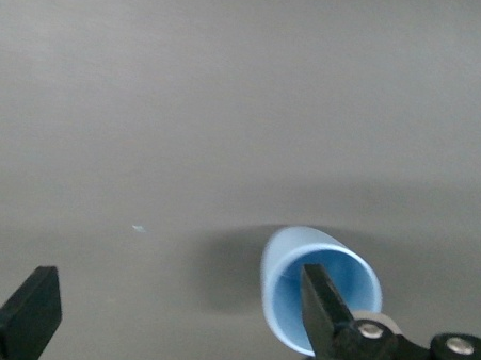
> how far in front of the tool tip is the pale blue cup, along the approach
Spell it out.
Six inches.
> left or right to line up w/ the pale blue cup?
Right.
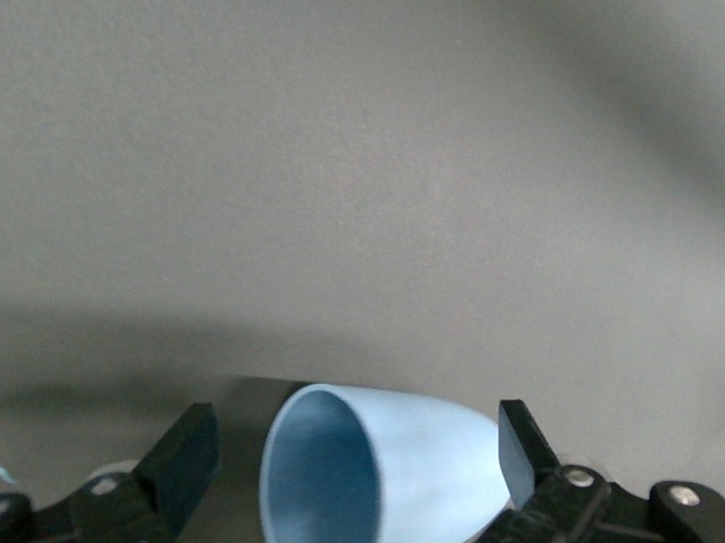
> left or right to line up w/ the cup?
Right.
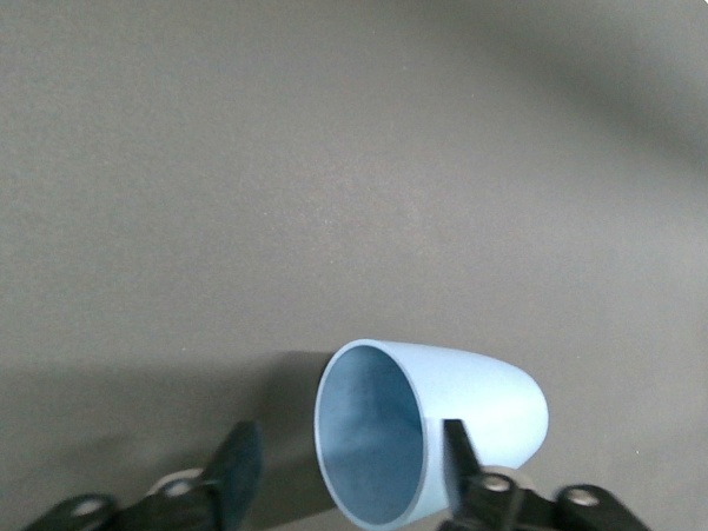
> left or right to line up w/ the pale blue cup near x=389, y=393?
Right.
